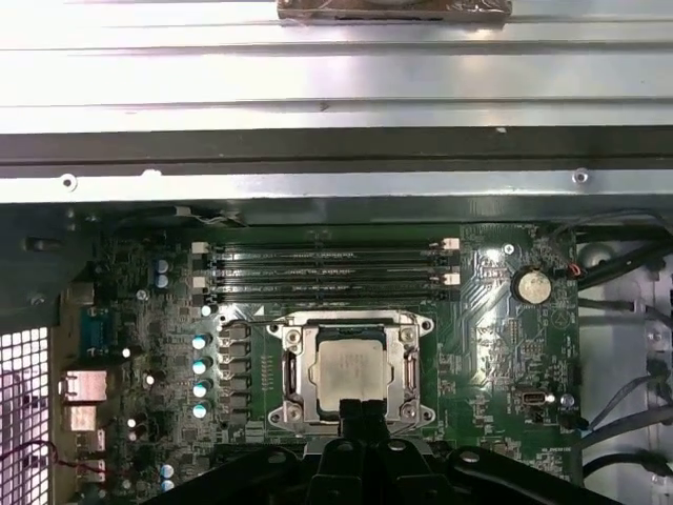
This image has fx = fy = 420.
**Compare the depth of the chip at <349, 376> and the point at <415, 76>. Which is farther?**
point at <415, 76>

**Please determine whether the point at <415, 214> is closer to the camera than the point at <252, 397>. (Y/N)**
Y.

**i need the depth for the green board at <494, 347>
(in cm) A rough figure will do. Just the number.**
26

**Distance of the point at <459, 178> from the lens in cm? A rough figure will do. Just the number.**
11

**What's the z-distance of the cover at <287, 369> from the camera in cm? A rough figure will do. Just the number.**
25

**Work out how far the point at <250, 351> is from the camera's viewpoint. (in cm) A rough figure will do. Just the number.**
26

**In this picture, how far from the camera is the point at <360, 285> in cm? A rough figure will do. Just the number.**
26

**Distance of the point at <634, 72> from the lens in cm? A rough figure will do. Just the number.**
29

